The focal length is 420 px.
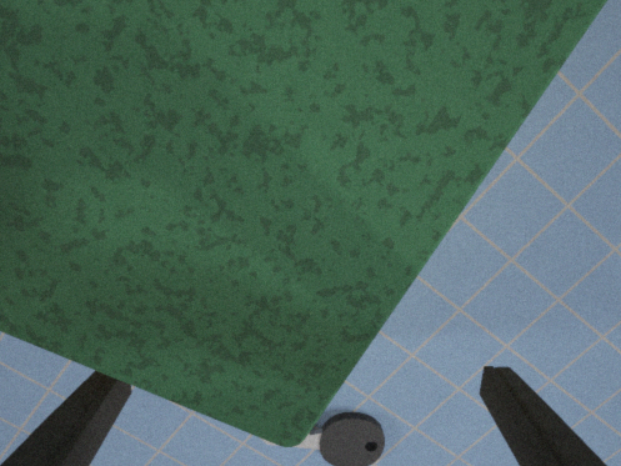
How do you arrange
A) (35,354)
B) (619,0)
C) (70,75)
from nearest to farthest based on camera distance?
1. (70,75)
2. (619,0)
3. (35,354)

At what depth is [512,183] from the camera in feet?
0.340

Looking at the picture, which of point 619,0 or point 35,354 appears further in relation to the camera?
point 35,354

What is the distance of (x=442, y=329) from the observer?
0.117 m

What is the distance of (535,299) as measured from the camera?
0.376 feet

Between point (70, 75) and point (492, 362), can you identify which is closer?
point (70, 75)

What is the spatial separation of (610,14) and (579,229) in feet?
0.163

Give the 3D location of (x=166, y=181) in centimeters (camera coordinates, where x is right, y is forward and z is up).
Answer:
(-2.2, 6.5, 0.8)

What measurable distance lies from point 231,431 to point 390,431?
49 mm

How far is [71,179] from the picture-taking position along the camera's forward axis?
64 millimetres

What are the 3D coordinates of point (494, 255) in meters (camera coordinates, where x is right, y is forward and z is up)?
(0.048, 0.110, -0.006)

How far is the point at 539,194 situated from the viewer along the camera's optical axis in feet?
0.343

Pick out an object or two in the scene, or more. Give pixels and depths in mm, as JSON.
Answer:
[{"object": "key", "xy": [346, 440], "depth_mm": 127}, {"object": "sponge", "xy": [244, 176], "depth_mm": 64}]

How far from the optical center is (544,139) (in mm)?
100

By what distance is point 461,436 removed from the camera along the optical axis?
130 millimetres

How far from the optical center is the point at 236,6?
0.186 ft

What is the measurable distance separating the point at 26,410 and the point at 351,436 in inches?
3.90

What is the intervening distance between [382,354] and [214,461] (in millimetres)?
66
